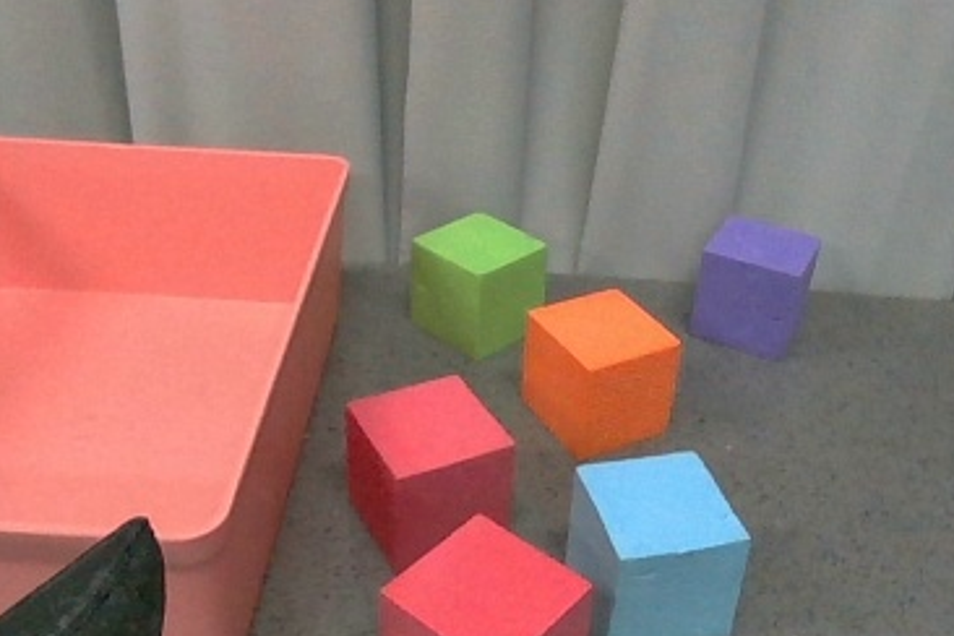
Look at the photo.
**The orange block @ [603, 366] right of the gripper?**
Yep

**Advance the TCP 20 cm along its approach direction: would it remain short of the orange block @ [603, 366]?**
Yep

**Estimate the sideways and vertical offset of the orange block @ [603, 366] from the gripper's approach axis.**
Right: 4.6 cm, then down: 19.7 cm

